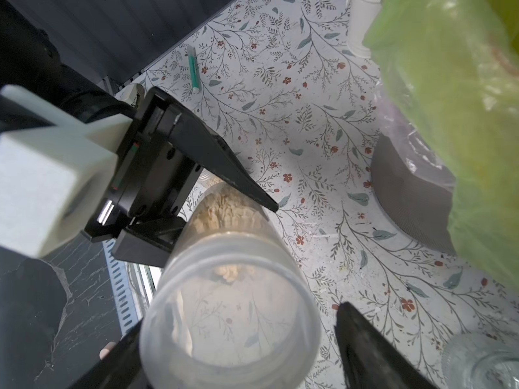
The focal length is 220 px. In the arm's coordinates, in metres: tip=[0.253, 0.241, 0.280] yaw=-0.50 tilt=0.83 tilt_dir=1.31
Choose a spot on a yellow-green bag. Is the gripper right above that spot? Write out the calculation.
Yellow-green bag: at (489, 107)
Going straight down, the gripper lands at: (257, 315)
Offset right in the picture ≈ 0.095 m
Offset up in the picture ≈ 0.074 m
Picture right, in the arm's axes = (cos(yaw), sin(yaw)) = (cos(-0.50), sin(-0.50)) = (0.878, -0.479)
Picture up, in the arm's axes = (-sin(yaw), cos(yaw)) = (0.479, 0.878)
Move = offset right × picture right + offset up × picture up = 0.095 × (0.878, -0.479) + 0.074 × (0.479, 0.878) = (0.119, 0.019) m
Goal = tip + move = (0.253, 0.241) + (0.119, 0.019) = (0.372, 0.260) m
Distance to move = √(0.119² + 0.019²) = 0.121 m
Lined up (within 0.02 m)? 0.121 ≥ 0.02, so no
